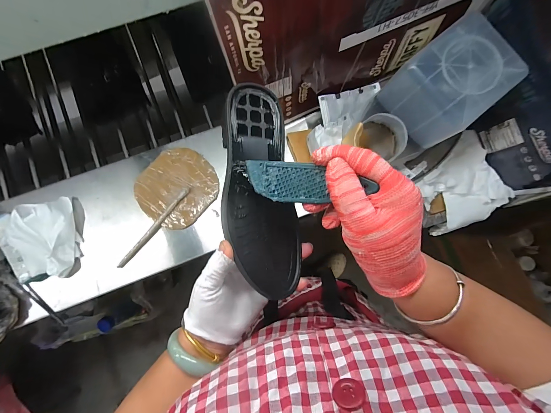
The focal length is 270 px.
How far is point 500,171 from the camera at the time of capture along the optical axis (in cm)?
51.6

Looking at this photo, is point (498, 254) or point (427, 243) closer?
point (498, 254)

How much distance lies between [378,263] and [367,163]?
77 mm

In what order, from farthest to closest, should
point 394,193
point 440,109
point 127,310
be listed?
point 127,310 > point 440,109 > point 394,193

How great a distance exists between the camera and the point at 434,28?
47.5 centimetres

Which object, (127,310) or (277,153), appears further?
(127,310)

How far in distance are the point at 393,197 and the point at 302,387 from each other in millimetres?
161

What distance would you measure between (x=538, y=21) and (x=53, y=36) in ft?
2.098

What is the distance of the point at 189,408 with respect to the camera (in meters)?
0.206

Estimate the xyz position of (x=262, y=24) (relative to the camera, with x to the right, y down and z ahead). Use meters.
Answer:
(-0.017, -0.228, 0.340)

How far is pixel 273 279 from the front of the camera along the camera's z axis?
0.274 m

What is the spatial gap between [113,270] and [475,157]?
2.441 ft

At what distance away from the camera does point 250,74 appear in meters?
0.407

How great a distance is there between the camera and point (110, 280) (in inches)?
20.46

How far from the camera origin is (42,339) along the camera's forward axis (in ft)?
2.627

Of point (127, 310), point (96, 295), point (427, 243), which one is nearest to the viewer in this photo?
point (96, 295)

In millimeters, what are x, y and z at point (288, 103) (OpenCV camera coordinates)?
(25, -195, 512)

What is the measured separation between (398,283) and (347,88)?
1.468 feet

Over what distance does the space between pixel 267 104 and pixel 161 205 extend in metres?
0.346

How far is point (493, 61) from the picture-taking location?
0.394 m

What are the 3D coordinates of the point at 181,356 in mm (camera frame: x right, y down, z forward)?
(-97, 156, 284)

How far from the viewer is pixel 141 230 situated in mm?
535

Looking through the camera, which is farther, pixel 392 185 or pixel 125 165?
pixel 125 165
